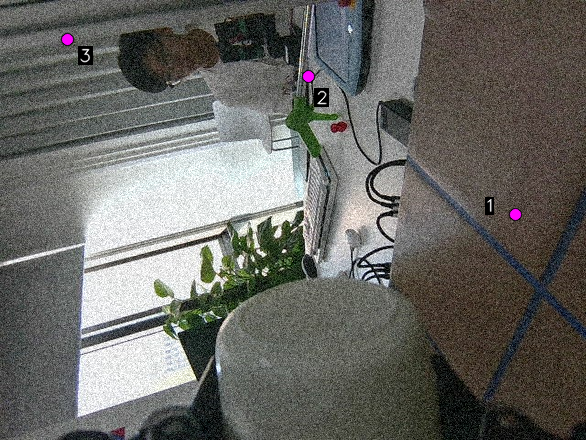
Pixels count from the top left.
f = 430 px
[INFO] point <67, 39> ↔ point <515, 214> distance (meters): 0.410
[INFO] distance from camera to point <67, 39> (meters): 0.329
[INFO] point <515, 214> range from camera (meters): 0.395
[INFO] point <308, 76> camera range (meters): 1.071
